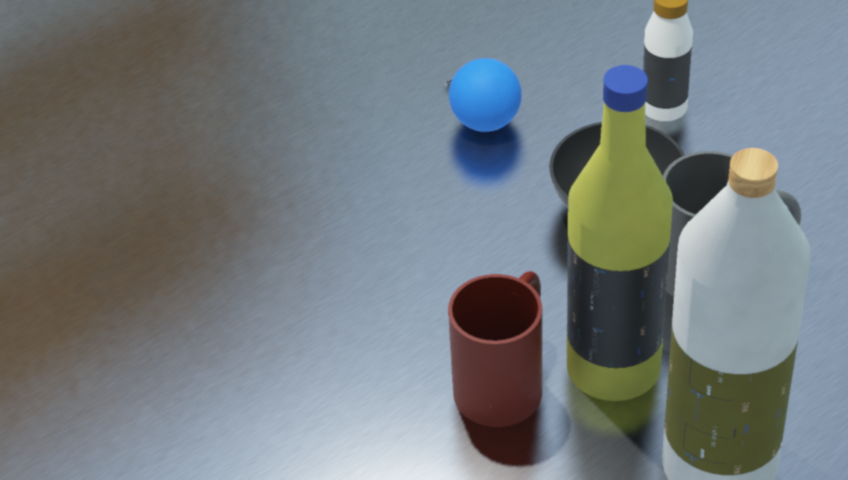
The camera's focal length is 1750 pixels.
### What's the overall length of the mug at (502, 366) (m)? Just the number.
0.12

### will need to grip the ball, how wide is it
Report lengths in m. Just the number.
0.06

### To pick up the mug at (502, 366), how wide is it across (m)? Just the number.
0.07

